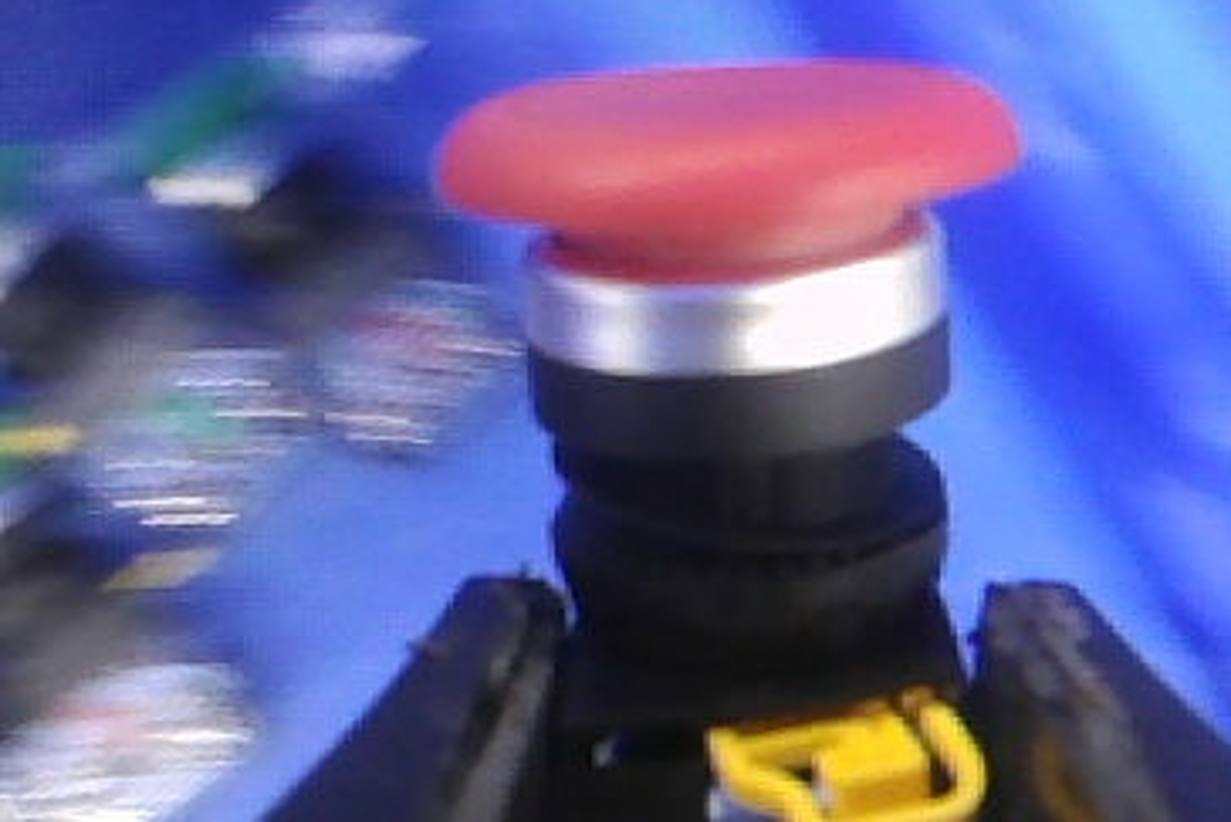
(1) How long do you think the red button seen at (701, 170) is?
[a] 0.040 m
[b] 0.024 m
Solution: a
